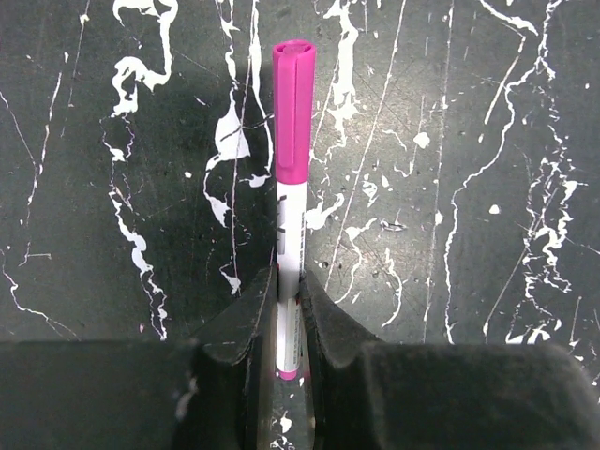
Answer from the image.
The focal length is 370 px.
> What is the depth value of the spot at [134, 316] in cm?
16.5
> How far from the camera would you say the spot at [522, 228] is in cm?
17.0
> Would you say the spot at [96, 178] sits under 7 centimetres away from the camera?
no
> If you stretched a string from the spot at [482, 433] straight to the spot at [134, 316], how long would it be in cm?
16.2
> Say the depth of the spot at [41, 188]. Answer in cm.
14.7
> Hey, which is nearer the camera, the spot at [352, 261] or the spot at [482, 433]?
spot at [482, 433]
